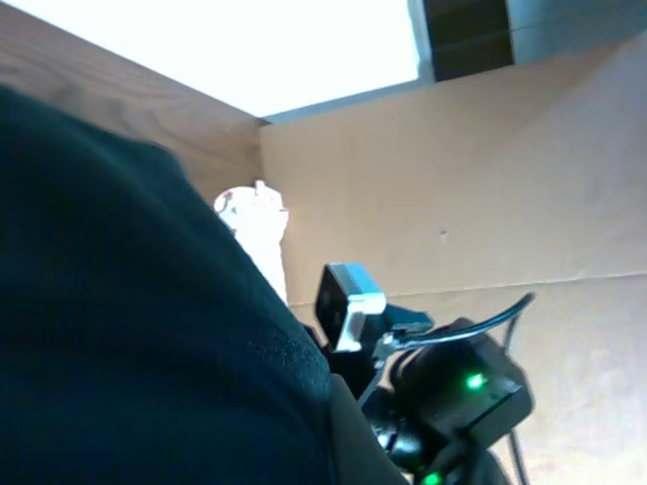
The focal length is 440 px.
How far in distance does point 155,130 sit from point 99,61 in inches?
4.67

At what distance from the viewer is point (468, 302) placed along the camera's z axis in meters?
0.88

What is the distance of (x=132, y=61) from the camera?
58.3 centimetres

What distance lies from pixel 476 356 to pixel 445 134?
0.66 meters

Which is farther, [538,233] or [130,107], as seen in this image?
[538,233]

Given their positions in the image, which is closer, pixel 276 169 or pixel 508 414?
pixel 508 414

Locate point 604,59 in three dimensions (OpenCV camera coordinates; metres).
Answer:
(0.486, -0.318, 0.794)

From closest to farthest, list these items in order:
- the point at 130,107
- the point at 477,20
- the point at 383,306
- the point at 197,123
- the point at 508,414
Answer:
the point at 383,306
the point at 508,414
the point at 130,107
the point at 197,123
the point at 477,20

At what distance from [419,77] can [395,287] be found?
16.66 inches

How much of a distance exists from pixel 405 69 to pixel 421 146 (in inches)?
5.92

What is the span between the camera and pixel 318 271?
961 mm

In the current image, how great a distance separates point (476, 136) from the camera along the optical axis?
858 mm

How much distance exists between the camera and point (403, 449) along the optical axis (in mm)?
314

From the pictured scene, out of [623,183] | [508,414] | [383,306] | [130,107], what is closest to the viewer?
[383,306]

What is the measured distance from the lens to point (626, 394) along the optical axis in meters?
0.82

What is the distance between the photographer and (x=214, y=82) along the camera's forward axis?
734 mm

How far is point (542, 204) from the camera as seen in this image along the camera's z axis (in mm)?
835

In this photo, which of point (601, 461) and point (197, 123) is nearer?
point (197, 123)

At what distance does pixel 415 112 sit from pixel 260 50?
0.36m

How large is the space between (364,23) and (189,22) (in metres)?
0.26

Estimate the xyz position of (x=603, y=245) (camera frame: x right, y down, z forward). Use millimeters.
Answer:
(496, 6, 814)

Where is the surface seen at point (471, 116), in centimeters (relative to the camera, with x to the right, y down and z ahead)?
(28.0, -24.1, 85.8)

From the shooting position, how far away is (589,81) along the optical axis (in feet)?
2.63
